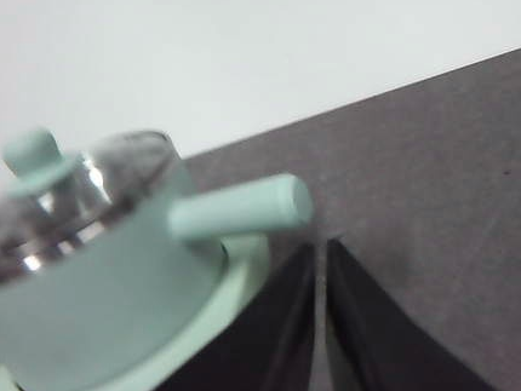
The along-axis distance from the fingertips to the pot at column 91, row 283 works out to 14.4 centimetres.
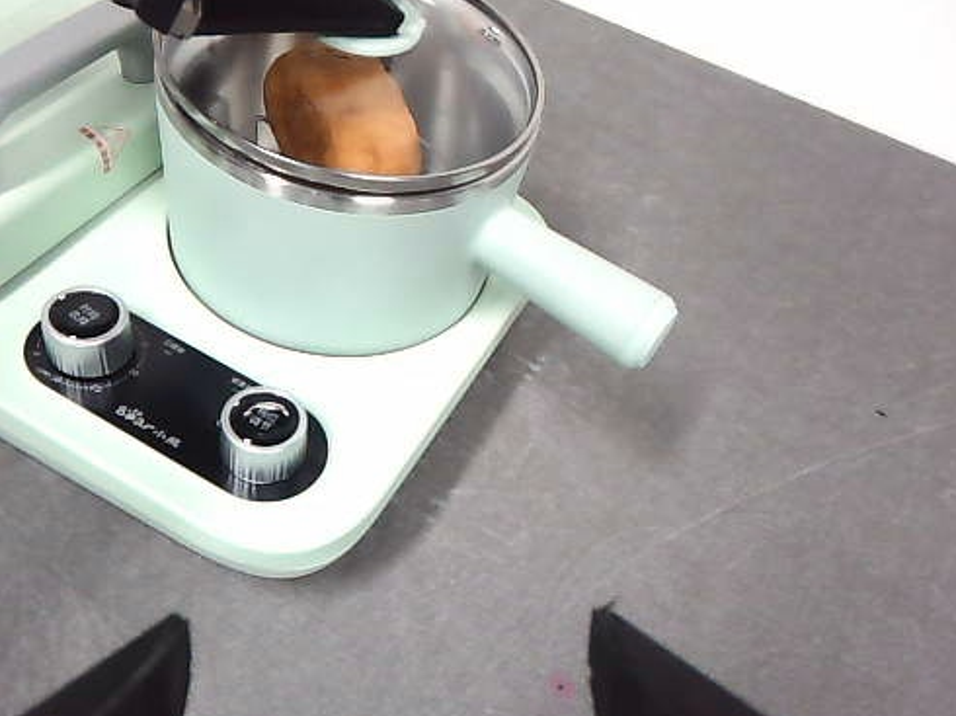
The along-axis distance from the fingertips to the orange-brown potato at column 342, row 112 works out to 27.3 centimetres.
